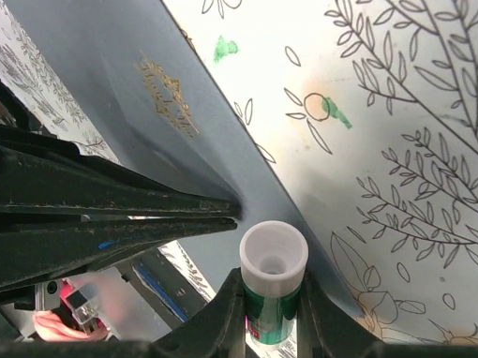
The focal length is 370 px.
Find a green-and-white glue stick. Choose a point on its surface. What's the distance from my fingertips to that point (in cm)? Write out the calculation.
Where the fingertips would meet: pixel (275, 276), depth ≈ 14.9 cm
Green-and-white glue stick: pixel (273, 250), depth ≈ 11.2 cm
Forward = object depth − fingertip depth = 11.2 − 14.9 = -3.7 cm
Right of the fingertips ≈ 0.0 cm
Down from the fingertips ≈ -1.3 cm
Straight-line distance = √(forward² + right² + down²) = √((-3.7)² + 0.0² + (-1.3)²) = 3.9 cm
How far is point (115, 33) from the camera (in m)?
0.143
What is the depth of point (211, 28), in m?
0.110
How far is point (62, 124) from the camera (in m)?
0.238
